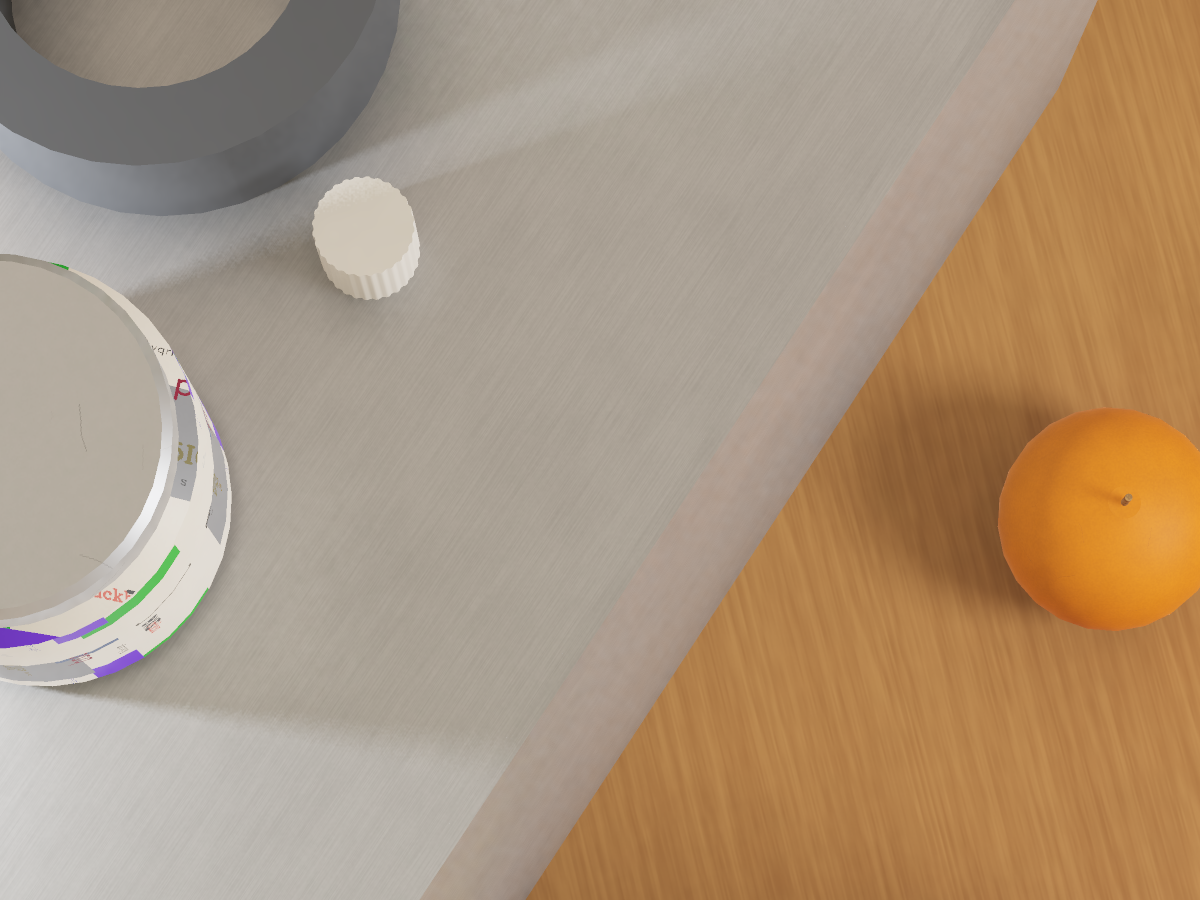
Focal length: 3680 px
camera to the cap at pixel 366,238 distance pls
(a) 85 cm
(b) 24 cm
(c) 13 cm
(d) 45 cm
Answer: (a)
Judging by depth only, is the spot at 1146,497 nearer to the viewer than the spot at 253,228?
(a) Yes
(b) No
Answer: (b)
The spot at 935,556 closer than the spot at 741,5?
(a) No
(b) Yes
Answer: (a)
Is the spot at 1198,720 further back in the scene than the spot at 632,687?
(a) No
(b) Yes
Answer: (b)
